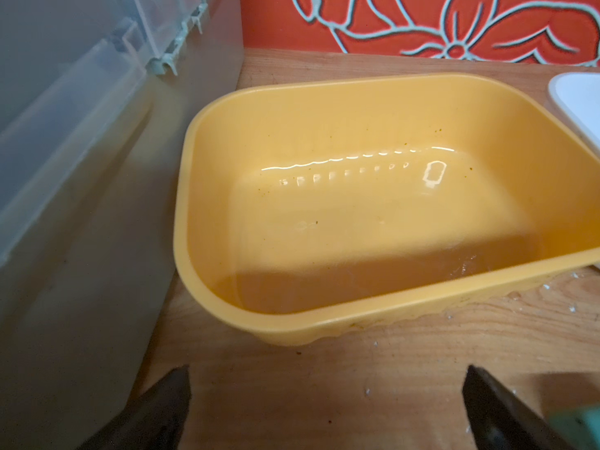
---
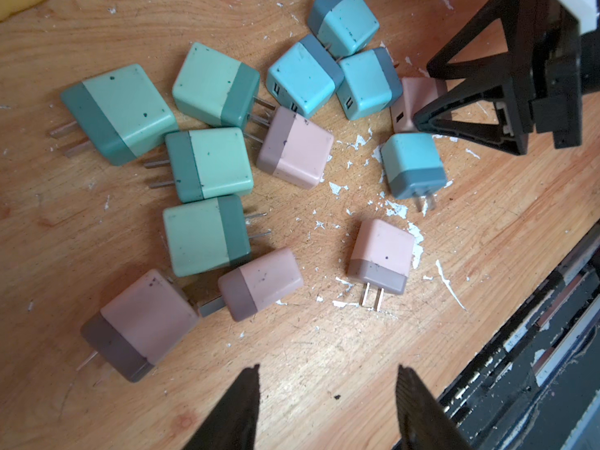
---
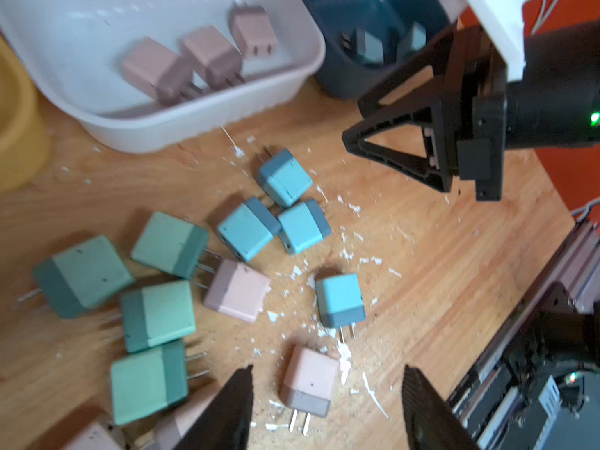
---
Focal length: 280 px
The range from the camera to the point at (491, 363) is 34.8 centimetres.
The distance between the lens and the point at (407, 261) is 34.0 centimetres.
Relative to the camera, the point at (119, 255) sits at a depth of 22.3 centimetres.
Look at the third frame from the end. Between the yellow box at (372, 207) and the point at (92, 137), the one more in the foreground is the point at (92, 137).
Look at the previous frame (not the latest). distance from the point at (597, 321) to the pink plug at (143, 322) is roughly 44.3 centimetres
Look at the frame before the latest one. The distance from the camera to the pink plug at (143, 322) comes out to 16.0 centimetres.
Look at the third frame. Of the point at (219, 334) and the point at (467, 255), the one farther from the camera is the point at (467, 255).
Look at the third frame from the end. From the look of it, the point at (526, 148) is 19.1 centimetres from the camera.
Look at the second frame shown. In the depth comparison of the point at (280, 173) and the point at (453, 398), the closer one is the point at (280, 173).
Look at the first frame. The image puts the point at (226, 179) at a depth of 21.7 centimetres.
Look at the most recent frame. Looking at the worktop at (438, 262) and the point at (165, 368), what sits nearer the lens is the point at (165, 368).
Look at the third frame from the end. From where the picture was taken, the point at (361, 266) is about 18.7 centimetres away.
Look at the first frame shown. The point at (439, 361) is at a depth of 15.3 centimetres.
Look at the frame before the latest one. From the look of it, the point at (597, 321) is 28.2 centimetres from the camera.
